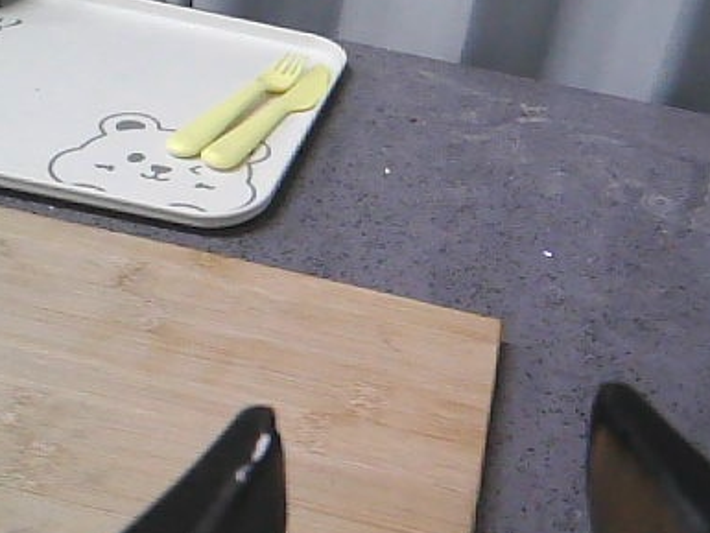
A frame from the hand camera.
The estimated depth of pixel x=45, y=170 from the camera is 516 millimeters.
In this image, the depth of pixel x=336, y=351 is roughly 406 millimeters.
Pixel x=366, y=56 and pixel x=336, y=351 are 368 millimeters apart.
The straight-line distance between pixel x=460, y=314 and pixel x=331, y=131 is 213 millimeters.
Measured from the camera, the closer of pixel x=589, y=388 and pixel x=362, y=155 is pixel x=589, y=388.
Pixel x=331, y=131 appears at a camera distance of 604 millimeters.
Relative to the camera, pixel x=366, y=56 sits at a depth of 712 millimeters.
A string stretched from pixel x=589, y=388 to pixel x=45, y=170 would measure 315 millimeters.
